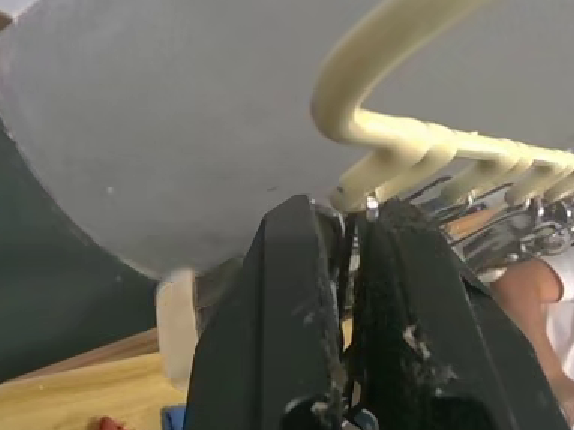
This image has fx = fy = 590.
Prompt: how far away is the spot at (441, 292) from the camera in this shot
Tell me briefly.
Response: Depth: 70 mm.

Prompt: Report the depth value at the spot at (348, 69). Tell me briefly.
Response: 72 mm or so.

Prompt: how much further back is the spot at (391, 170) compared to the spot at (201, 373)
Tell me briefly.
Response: Something like 29 mm.

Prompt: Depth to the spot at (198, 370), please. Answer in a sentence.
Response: That's 64 mm.

